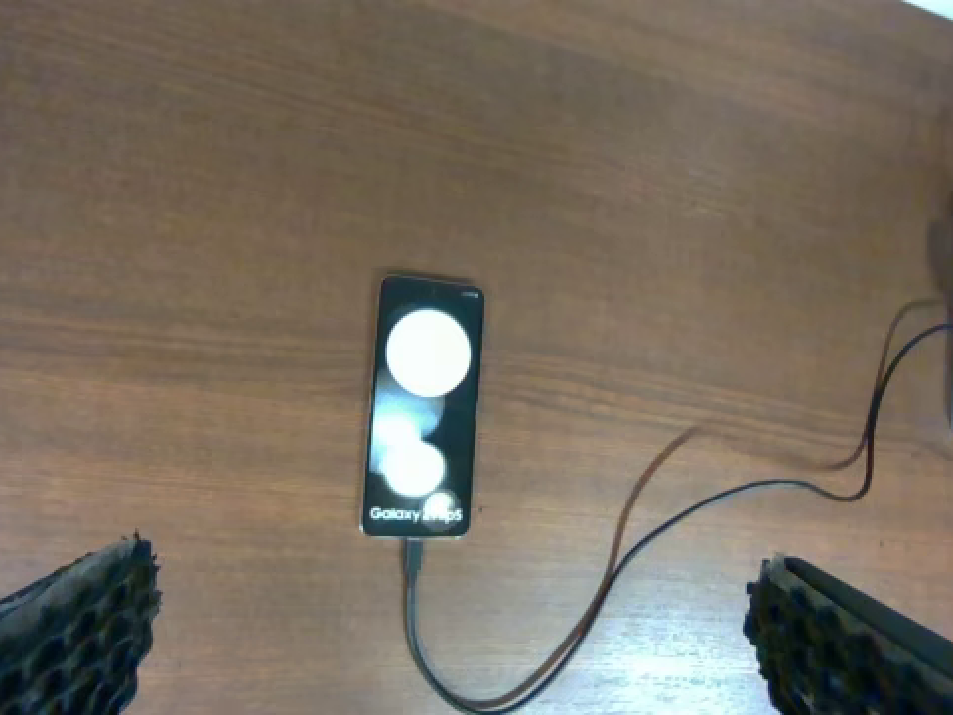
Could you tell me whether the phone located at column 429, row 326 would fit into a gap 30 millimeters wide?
No.
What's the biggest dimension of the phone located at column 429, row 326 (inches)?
It's 6.6 inches long.
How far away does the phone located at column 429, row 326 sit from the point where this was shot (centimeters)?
Its depth is about 42.0 centimeters.
